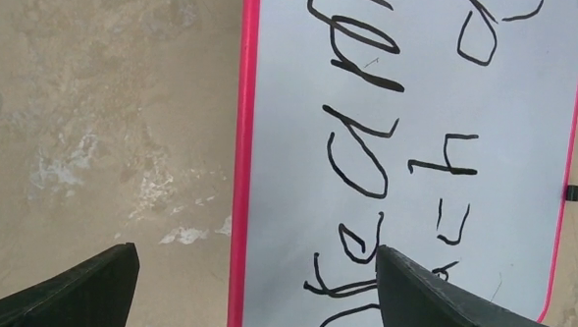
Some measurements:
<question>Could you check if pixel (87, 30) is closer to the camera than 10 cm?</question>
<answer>no</answer>
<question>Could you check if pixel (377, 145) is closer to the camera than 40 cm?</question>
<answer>yes</answer>
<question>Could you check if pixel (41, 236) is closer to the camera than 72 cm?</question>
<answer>yes</answer>
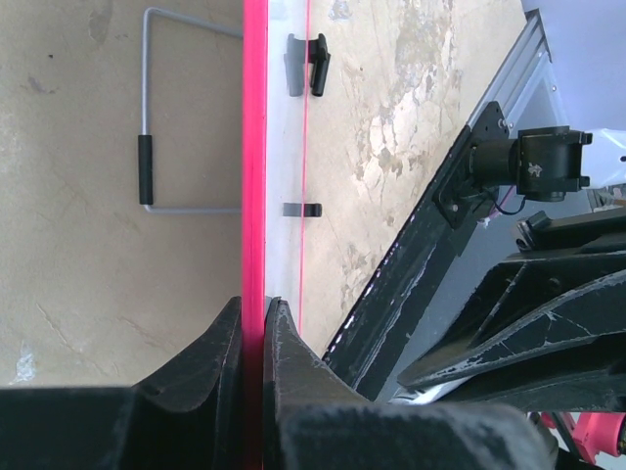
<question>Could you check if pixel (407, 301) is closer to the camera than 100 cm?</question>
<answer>yes</answer>
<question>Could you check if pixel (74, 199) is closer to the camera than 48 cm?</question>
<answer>yes</answer>
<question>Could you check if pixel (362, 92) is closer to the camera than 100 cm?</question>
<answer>yes</answer>
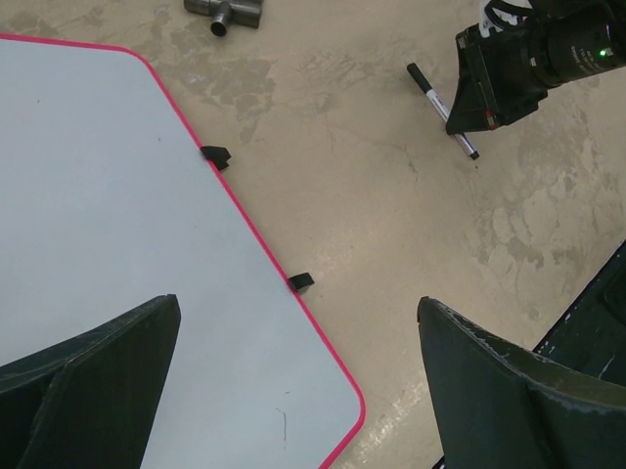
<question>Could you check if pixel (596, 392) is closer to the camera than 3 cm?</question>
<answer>no</answer>
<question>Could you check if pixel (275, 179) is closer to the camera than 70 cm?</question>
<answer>yes</answer>
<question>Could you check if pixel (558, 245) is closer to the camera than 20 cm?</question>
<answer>no</answer>
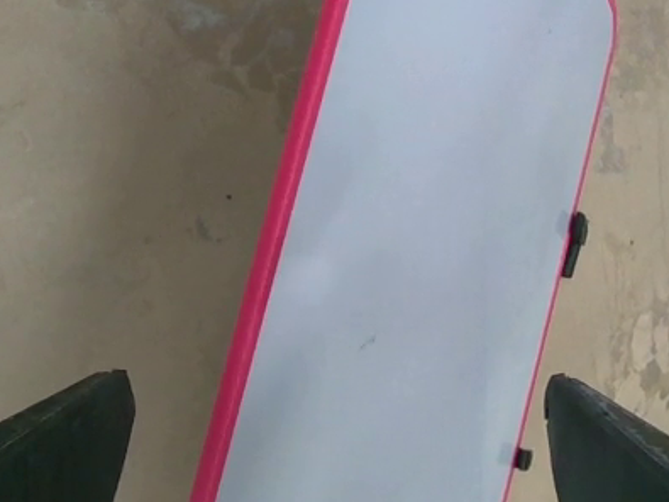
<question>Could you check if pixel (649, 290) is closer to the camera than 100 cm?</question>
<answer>yes</answer>
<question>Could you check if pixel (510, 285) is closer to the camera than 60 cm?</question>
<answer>yes</answer>
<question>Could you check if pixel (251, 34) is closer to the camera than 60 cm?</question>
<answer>yes</answer>
